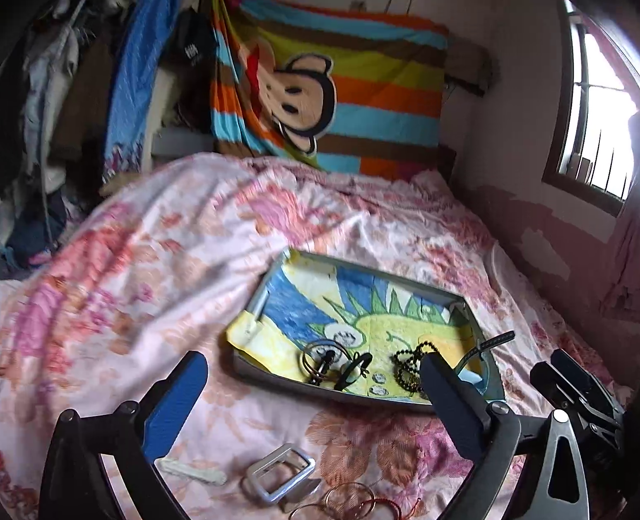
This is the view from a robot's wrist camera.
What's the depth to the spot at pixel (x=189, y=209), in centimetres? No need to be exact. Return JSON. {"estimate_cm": 41}
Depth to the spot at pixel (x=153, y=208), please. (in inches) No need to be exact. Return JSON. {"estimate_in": 15}
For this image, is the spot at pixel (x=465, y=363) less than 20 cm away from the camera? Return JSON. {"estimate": false}
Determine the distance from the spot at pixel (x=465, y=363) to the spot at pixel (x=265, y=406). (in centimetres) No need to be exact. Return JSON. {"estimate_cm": 25}
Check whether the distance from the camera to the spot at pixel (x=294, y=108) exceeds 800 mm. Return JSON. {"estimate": true}
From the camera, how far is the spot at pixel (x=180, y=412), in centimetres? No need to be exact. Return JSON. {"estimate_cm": 7}
